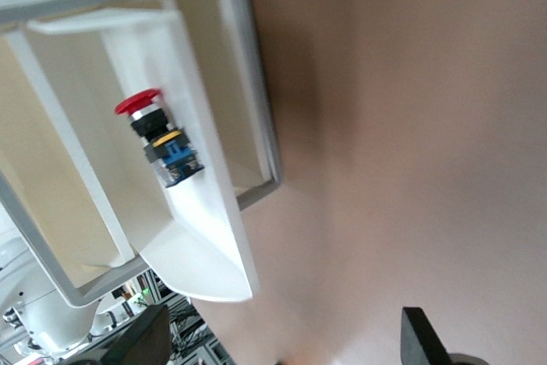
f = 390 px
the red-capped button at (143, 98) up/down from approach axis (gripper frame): up by 11 cm
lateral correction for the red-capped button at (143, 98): left
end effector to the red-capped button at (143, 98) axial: 17 cm
